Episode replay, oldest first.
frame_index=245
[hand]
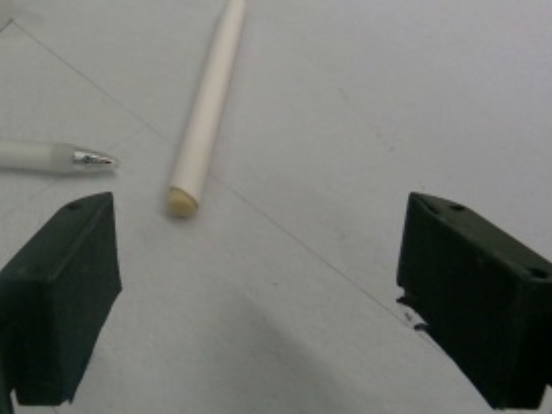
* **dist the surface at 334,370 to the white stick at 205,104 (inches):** 4.6
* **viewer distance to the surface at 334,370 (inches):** 5.5
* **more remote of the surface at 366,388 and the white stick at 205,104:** white stick at 205,104
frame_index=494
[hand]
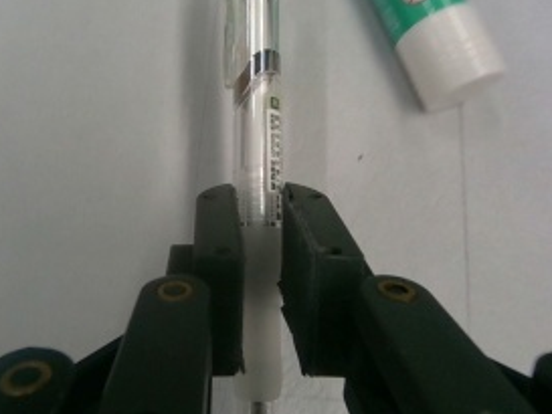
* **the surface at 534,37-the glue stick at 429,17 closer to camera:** glue stick at 429,17
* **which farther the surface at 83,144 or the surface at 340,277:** surface at 83,144
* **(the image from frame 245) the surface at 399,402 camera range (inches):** 5.5
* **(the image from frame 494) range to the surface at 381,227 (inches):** 6.0
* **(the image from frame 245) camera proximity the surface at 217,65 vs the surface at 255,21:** surface at 217,65
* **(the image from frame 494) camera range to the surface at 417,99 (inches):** 6.5
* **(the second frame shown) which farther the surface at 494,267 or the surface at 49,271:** surface at 494,267
